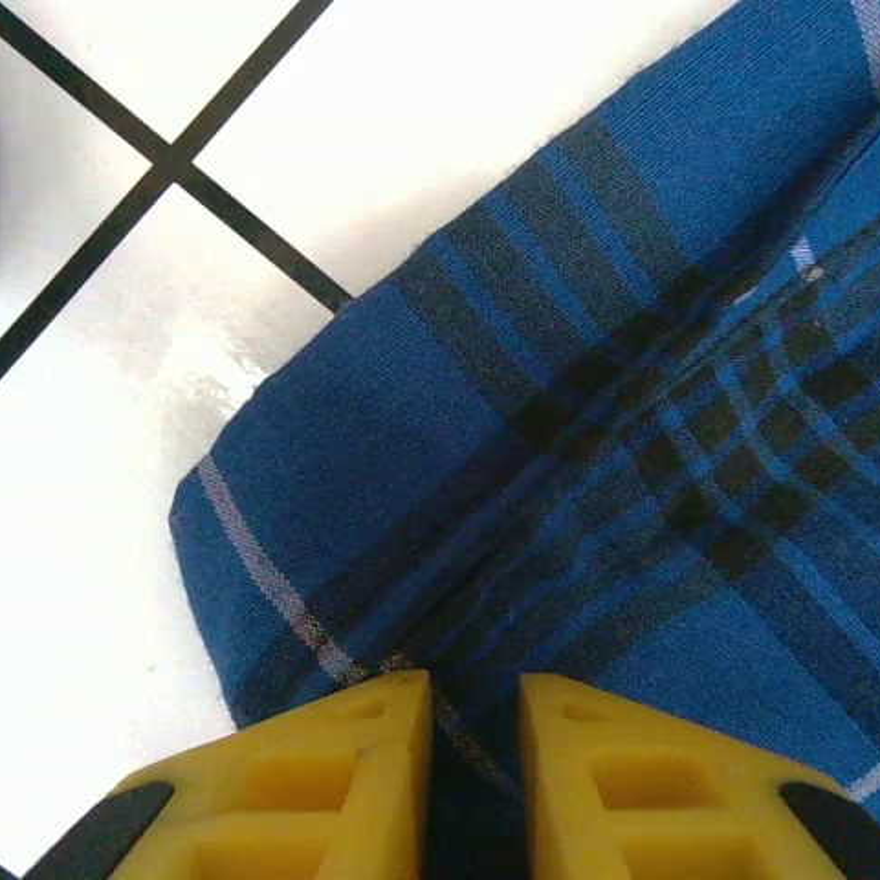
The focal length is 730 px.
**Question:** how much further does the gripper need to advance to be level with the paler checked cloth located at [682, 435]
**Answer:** about 2.7 centimetres

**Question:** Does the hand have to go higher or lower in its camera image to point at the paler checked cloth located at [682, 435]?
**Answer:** up

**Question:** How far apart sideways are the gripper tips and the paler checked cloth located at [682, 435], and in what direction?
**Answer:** 3.1 centimetres right

